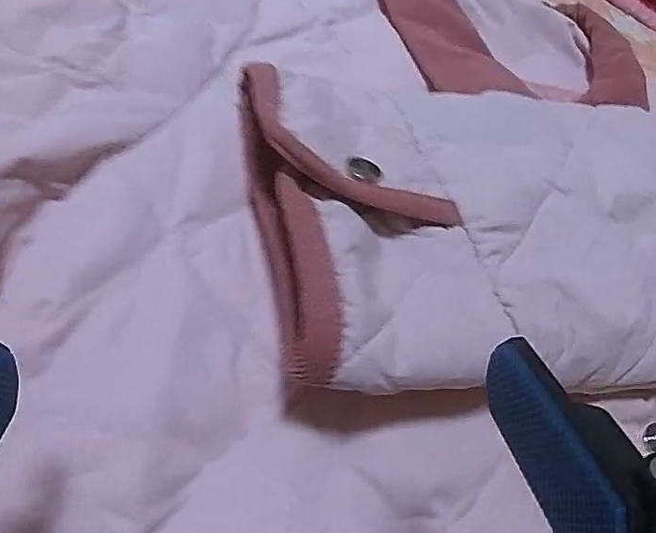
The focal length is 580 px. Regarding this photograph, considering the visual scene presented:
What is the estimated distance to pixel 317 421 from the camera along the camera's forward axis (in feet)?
0.611

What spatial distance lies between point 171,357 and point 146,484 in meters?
0.043

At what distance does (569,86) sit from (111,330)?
1.125 feet

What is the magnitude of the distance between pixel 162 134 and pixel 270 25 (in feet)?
0.359

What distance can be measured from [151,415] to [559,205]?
18.0cm

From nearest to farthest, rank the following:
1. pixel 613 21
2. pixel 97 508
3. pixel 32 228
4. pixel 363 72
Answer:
1. pixel 97 508
2. pixel 32 228
3. pixel 363 72
4. pixel 613 21

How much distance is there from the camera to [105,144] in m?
0.212

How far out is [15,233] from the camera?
0.623 feet

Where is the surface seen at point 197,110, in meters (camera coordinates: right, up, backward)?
(-0.057, 0.069, -0.243)

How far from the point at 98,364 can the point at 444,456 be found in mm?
119

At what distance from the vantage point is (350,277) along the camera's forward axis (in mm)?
176

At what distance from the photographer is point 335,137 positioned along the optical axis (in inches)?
8.53

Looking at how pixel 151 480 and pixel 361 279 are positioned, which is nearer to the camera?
pixel 151 480

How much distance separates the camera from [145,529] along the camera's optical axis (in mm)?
149

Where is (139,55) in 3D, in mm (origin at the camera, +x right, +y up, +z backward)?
(-90, 101, -255)

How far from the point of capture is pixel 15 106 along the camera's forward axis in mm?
210

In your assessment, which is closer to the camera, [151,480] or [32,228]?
[151,480]

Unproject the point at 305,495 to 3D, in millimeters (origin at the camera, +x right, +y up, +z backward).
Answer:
(-5, -72, -171)

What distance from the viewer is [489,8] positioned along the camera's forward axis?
382 millimetres

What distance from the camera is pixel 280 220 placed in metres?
0.199

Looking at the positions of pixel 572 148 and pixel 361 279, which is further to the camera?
pixel 572 148

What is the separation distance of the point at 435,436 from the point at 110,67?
211 millimetres

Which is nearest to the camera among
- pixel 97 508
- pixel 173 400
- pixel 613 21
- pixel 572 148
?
pixel 97 508
